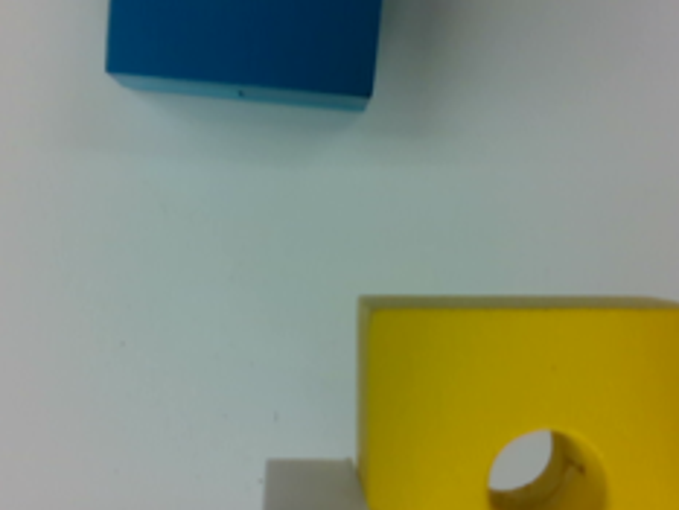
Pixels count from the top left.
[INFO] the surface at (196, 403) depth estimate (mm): 251
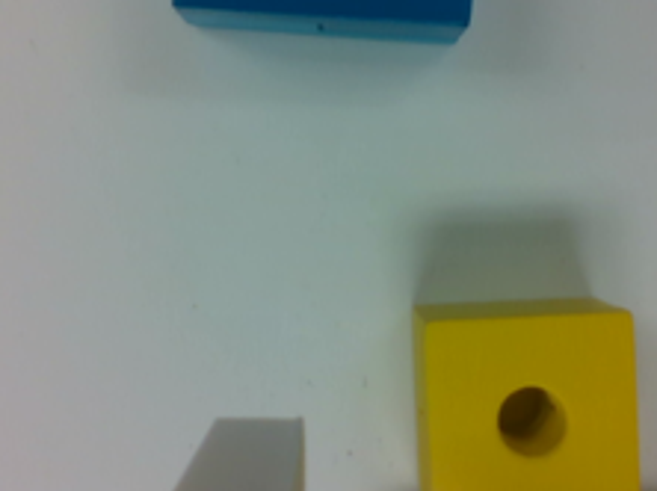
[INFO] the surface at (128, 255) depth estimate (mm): 233
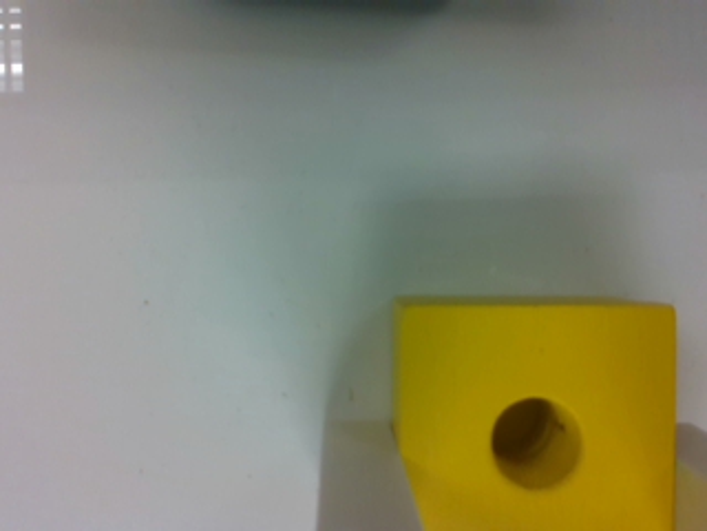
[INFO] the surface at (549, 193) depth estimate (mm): 149
